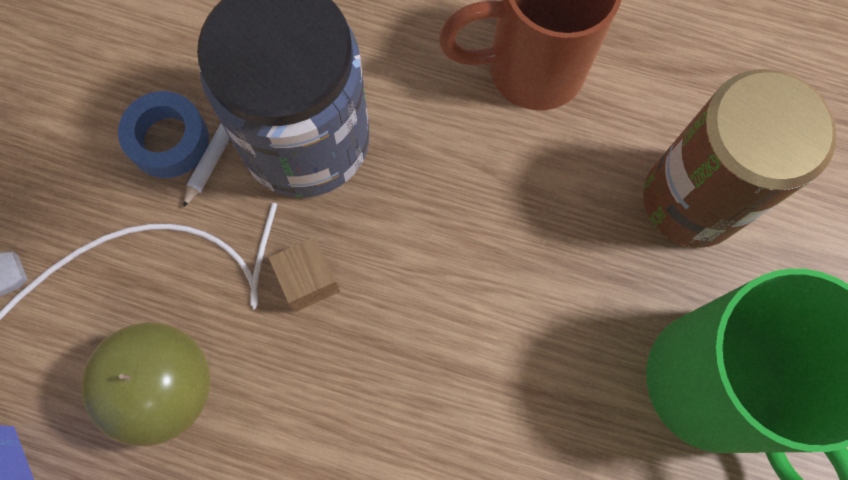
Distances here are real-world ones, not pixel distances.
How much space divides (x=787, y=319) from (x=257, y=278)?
0.315 meters

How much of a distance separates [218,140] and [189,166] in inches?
0.99

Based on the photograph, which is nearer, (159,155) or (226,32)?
(226,32)

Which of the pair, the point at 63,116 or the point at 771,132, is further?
the point at 63,116

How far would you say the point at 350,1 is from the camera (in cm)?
54.8

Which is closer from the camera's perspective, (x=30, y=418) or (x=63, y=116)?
(x=30, y=418)

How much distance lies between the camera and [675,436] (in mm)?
474

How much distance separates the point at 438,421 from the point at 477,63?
228mm

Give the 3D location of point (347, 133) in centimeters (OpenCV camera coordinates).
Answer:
(-4.3, -6.0, 44.6)

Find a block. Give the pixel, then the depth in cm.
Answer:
[304,274], 46.5 cm

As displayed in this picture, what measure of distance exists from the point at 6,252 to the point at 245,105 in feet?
0.683

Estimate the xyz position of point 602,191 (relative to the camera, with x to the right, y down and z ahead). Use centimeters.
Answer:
(11.7, -3.2, 51.4)

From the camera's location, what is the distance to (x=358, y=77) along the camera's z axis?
1.374 ft

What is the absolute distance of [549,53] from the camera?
45.5 centimetres

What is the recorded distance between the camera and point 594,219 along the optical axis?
0.509 metres

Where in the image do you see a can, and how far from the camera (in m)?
[739, 158], 0.391 m

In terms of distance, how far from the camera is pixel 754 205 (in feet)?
1.365

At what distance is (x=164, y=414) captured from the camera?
0.419 meters

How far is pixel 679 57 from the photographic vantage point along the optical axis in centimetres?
54.1
